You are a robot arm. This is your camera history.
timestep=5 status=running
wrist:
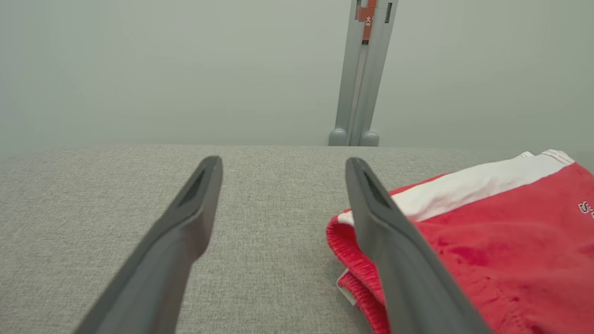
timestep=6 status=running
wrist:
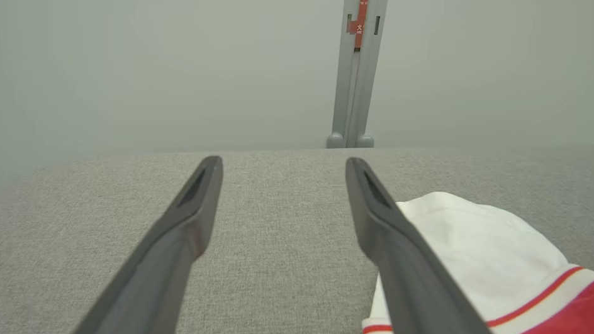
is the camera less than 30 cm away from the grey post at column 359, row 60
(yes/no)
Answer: no
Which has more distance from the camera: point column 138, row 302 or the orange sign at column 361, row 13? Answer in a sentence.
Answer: Of the two, the orange sign at column 361, row 13 and point column 138, row 302, the farther is the orange sign at column 361, row 13.
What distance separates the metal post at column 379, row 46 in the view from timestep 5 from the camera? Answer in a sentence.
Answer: Relative to the camera, the metal post at column 379, row 46 in the view from timestep 5 sits at a depth of 58.8 cm.
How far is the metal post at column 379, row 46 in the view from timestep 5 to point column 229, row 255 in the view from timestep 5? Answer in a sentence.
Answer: The real-world distance between the metal post at column 379, row 46 in the view from timestep 5 and point column 229, row 255 in the view from timestep 5 is approximately 51.6 cm.
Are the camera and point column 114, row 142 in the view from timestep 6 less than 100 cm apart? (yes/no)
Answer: yes
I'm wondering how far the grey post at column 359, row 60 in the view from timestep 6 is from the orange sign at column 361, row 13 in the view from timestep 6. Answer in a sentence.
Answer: Taking depth into account, the orange sign at column 361, row 13 in the view from timestep 6 and the grey post at column 359, row 60 in the view from timestep 6 are 9.1 cm apart.
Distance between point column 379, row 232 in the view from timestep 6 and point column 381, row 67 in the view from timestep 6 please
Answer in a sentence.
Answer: The 3D distance between point column 379, row 232 in the view from timestep 6 and point column 381, row 67 in the view from timestep 6 comes to 63.3 cm.
